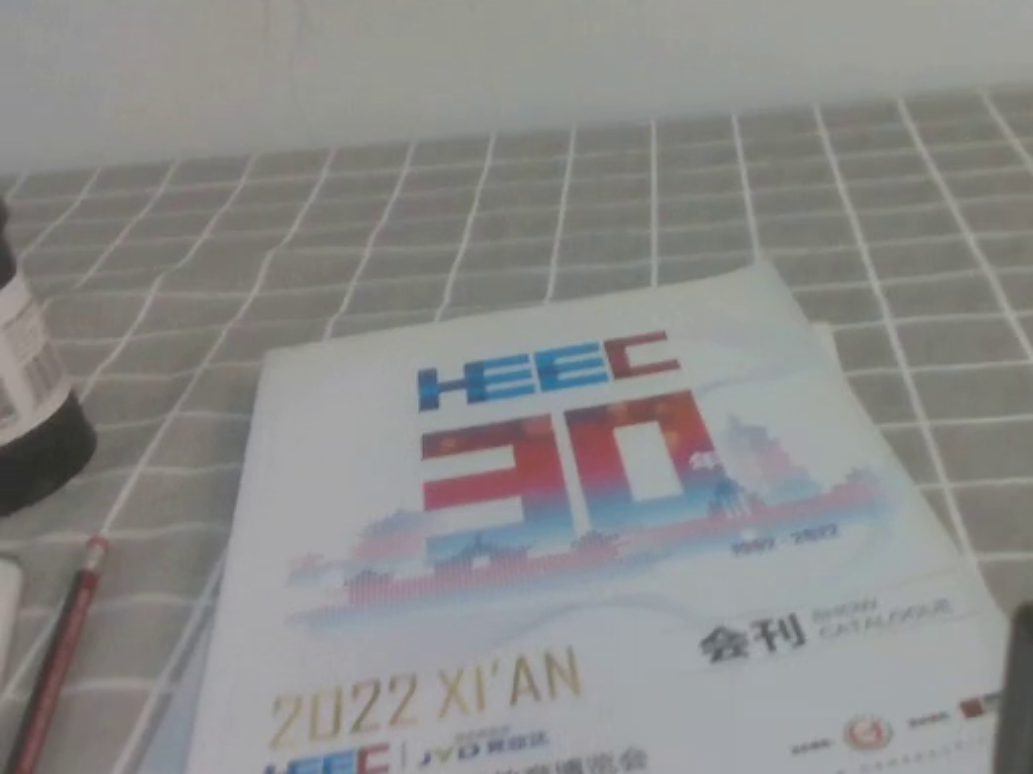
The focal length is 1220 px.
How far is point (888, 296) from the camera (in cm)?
52.5
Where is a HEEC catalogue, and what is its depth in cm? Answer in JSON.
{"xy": [587, 621], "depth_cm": 33.7}
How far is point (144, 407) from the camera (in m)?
0.503
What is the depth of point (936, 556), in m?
0.343
